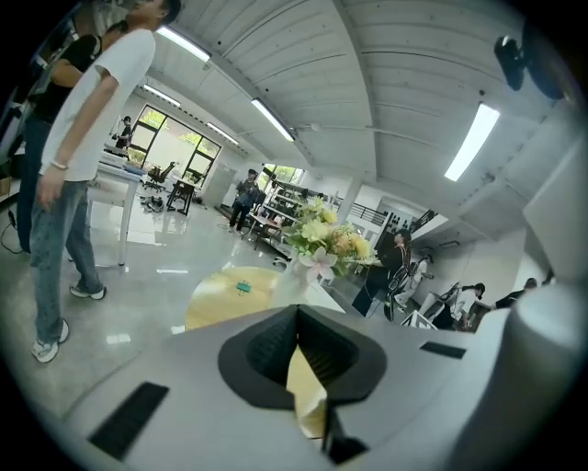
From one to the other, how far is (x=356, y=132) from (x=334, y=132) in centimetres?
45.6

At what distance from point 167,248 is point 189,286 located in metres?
0.763

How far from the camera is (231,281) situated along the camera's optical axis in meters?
0.405

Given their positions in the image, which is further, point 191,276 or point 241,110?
point 241,110

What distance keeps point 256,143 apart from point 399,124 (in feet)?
13.602

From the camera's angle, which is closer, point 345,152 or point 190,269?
point 190,269

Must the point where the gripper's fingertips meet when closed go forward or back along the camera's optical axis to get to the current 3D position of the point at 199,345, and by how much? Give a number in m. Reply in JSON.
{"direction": "back", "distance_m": 0.055}

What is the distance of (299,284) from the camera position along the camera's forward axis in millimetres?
302

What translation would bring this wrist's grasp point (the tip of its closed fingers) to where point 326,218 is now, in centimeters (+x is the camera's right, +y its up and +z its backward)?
(7.0, 9.5, -20.6)

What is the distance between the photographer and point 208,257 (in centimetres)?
189.3

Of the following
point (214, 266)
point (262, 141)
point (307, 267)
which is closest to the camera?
point (307, 267)

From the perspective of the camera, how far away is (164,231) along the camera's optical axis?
1.789 m

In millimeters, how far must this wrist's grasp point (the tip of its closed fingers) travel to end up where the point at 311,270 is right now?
154

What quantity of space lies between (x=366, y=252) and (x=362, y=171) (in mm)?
3646

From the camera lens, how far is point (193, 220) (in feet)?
9.521

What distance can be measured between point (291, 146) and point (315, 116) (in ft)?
5.287

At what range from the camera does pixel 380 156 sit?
224.4 centimetres

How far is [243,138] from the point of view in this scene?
374.9 centimetres

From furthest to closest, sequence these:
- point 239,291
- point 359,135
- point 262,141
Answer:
point 262,141 → point 359,135 → point 239,291

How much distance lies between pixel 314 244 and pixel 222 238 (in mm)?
2960

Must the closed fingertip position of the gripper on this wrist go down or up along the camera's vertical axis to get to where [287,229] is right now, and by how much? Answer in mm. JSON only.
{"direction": "up", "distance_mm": 70}

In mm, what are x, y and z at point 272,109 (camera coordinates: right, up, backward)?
(-427, 2641, -2288)

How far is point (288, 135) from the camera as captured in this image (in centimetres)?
251.5

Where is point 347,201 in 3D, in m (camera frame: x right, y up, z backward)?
(1.348, 0.871, -3.225)

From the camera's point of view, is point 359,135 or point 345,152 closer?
point 359,135

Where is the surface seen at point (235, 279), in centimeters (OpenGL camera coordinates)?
(-19.0, -14.2, -43.1)

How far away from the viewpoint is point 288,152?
398.4cm
